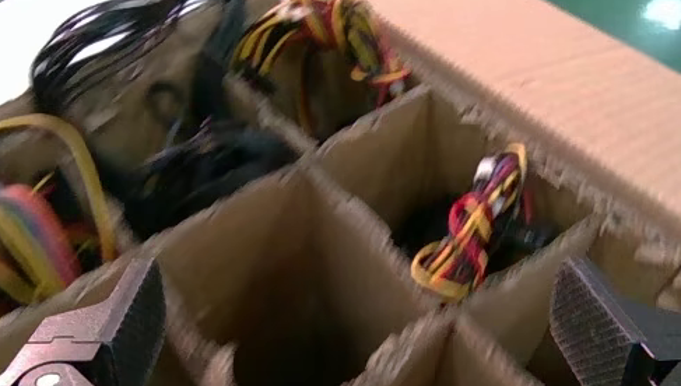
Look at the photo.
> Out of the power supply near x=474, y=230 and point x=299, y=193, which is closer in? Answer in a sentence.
The power supply near x=474, y=230 is closer to the camera.
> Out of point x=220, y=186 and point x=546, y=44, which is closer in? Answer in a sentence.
Point x=220, y=186 is closer to the camera.
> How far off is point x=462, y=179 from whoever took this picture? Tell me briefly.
Roughly 0.302 m from the viewpoint.
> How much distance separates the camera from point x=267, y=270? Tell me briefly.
Close to 0.287 m.
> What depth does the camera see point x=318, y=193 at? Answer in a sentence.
That's 0.265 m.
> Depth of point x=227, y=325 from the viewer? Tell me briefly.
0.291 m, roughly.
